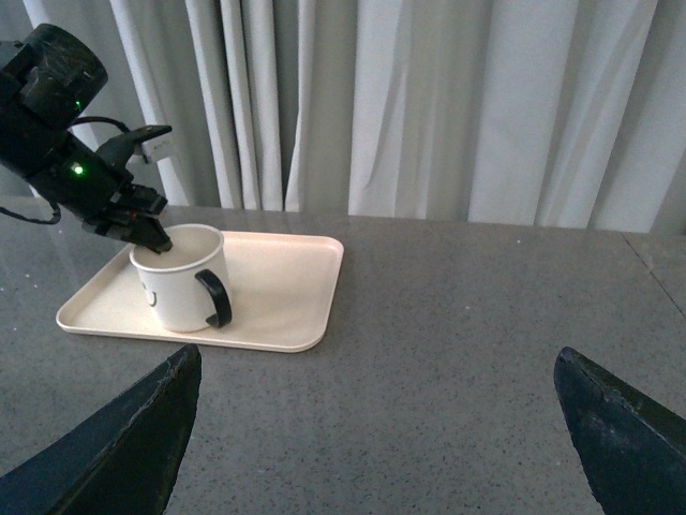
(1) At what distance from the camera does the spot at (245, 172) appear? Use millimetres. No need to be exact. Just the number.
Solution: 680
(2) what is distance between the spot at (245, 172) and the spot at (94, 430)
Use millimetres. No need to be exact. Just the number.
Solution: 644
(3) Which object has the greater depth, the spot at (94, 430) or the spot at (555, 313)?
Solution: spot at (555, 313)
(4) Farther one, the spot at (584, 203) or the spot at (145, 452)?
Solution: spot at (584, 203)
(5) Which is farther out, the spot at (95, 166) or the spot at (414, 185)?
Solution: spot at (414, 185)
